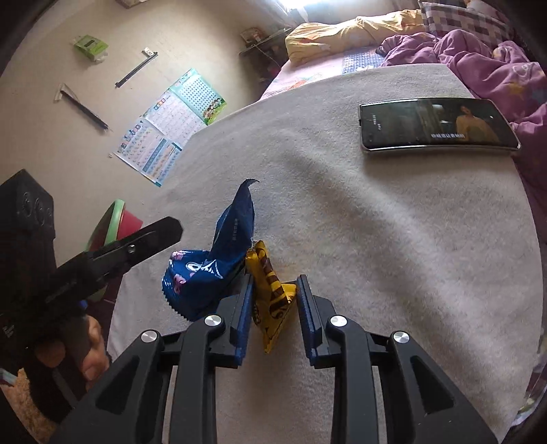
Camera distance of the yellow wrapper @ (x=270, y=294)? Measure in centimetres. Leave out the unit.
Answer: 10.7
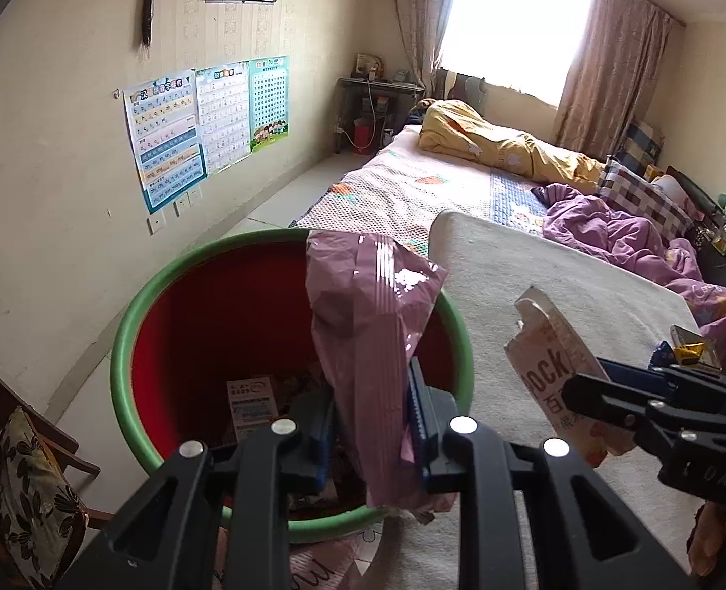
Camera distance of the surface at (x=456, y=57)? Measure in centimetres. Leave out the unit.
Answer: 203.7
